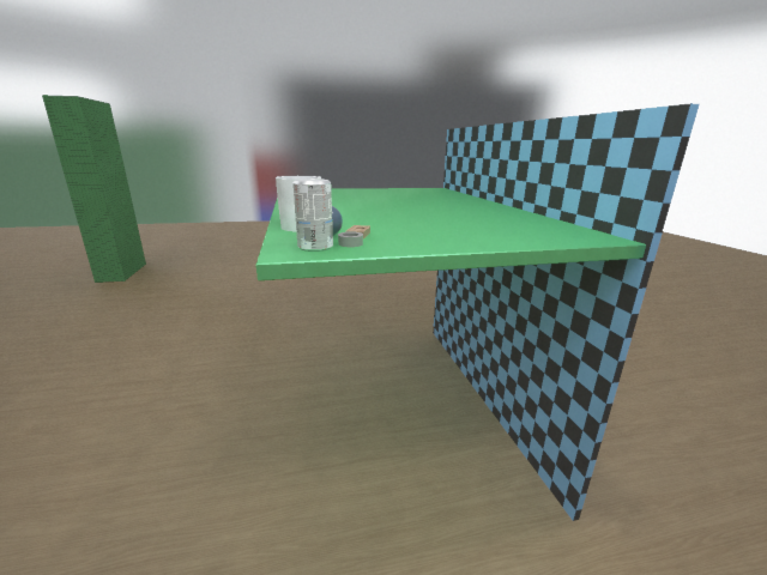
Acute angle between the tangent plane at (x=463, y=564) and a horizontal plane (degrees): 0
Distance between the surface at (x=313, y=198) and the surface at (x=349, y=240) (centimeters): 10.6
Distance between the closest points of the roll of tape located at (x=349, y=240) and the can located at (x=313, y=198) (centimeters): 1.3
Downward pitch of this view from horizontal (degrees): 21
